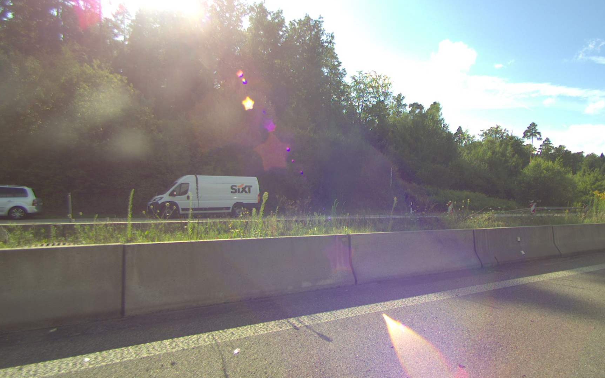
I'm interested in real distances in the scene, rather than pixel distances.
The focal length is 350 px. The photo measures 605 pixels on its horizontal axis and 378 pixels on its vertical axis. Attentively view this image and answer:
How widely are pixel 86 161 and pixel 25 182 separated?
135 inches

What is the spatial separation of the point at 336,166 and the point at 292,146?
467 centimetres

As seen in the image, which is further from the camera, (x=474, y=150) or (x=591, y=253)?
(x=474, y=150)

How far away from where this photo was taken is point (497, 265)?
7621 mm

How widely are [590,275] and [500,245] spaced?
1.92 meters

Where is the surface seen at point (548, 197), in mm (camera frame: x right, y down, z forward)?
(36291, 1251, 49422)

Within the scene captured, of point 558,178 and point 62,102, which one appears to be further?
point 558,178

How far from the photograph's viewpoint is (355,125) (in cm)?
5792

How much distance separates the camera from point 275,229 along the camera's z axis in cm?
608

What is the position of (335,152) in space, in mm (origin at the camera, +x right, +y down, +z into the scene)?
(3242, -3431, 33597)

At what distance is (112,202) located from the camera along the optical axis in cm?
2355

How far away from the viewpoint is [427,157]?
6185 cm

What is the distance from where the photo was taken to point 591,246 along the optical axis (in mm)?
10216

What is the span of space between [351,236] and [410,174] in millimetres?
50576

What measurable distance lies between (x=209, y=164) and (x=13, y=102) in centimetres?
1151

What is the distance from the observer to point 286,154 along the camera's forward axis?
3142 centimetres

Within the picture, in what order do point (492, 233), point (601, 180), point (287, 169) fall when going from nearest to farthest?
point (492, 233) → point (287, 169) → point (601, 180)

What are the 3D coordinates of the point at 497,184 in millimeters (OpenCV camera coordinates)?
(38239, -890, 66217)

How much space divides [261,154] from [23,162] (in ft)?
51.0

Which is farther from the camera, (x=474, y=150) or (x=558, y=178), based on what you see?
(x=474, y=150)

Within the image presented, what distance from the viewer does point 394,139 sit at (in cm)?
6218

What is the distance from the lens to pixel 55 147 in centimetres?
2126

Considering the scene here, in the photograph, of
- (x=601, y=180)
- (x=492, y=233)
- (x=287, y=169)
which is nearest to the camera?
(x=492, y=233)
